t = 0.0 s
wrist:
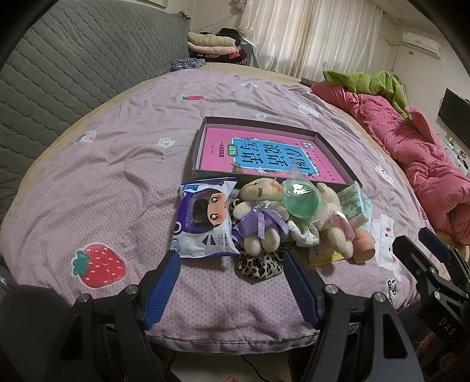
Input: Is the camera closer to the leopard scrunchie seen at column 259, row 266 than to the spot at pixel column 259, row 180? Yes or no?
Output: yes
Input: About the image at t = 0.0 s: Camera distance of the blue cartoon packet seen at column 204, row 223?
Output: The blue cartoon packet seen at column 204, row 223 has a depth from the camera of 7.1 inches.
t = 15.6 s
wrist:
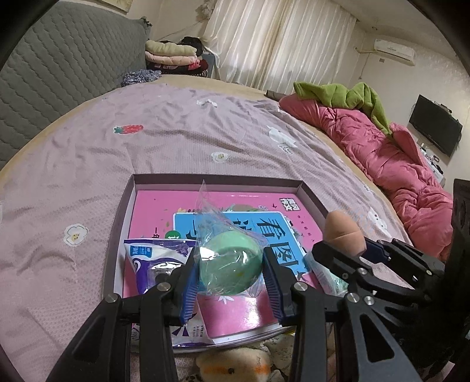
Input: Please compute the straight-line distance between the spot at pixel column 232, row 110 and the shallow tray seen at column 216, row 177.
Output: As the crow flies, the spot at pixel column 232, row 110 to the shallow tray seen at column 216, row 177 is 17.4 inches.
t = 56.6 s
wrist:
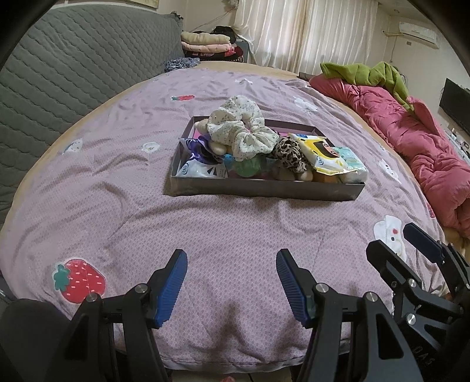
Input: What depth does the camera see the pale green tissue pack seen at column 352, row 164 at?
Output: The scene depth at the pale green tissue pack seen at column 352, row 164 is 9.1 inches.
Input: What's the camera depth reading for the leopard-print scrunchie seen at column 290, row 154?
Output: The z-distance from the camera to the leopard-print scrunchie seen at column 290, row 154 is 7.9 inches.
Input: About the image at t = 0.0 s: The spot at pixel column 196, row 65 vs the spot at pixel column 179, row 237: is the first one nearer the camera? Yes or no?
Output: no
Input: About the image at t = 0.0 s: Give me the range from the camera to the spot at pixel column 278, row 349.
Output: The distance between the camera and the spot at pixel column 278, row 349 comes out to 6.4 inches.
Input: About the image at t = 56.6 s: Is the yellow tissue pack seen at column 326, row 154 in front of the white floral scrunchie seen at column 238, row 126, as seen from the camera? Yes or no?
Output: no
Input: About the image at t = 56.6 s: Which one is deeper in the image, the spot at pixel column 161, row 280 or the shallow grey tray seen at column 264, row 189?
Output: Between the shallow grey tray seen at column 264, row 189 and the spot at pixel column 161, row 280, the greater distance from the camera belongs to the shallow grey tray seen at column 264, row 189.
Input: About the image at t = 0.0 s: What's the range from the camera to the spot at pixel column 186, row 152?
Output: The spot at pixel column 186, row 152 lies at roughly 12.6 inches from the camera.
